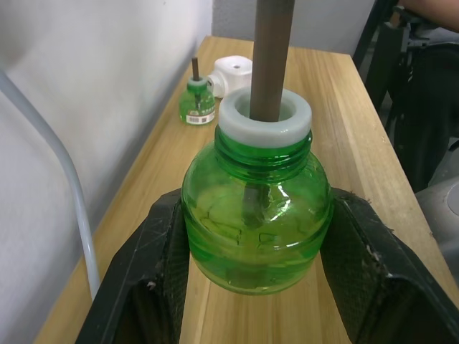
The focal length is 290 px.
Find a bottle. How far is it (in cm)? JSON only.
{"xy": [257, 204], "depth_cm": 7.0}
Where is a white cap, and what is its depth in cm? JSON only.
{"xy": [284, 132], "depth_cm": 6.1}
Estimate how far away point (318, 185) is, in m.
0.07
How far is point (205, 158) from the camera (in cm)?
7.8
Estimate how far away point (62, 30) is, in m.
0.20
